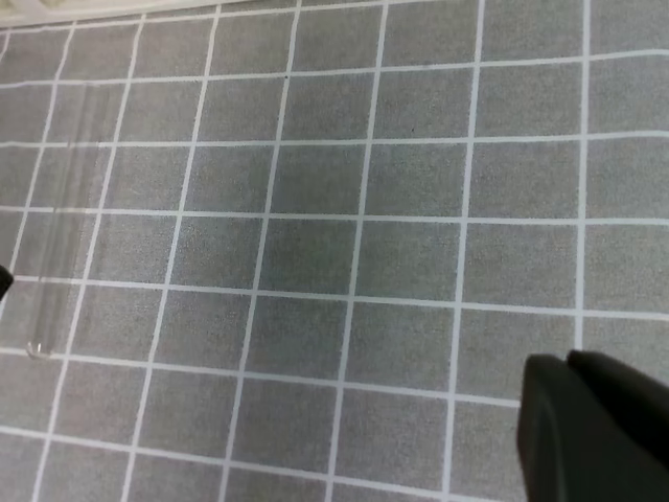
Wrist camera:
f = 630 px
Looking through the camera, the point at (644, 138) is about 0.269 metres away.
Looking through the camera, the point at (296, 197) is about 0.307 metres away.
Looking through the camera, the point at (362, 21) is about 0.323 metres away.
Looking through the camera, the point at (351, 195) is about 0.300 metres away.
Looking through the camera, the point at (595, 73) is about 0.282 metres away.
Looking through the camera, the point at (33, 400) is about 0.316 metres away.
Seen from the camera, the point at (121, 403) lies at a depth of 0.303 metres.
